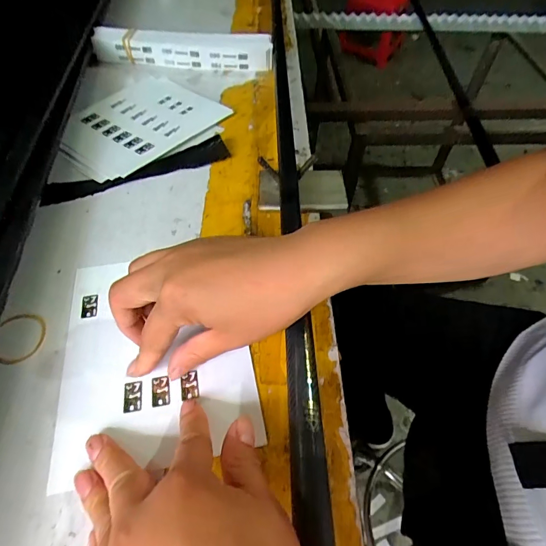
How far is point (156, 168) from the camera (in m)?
0.38
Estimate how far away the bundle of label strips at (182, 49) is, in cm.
50.7
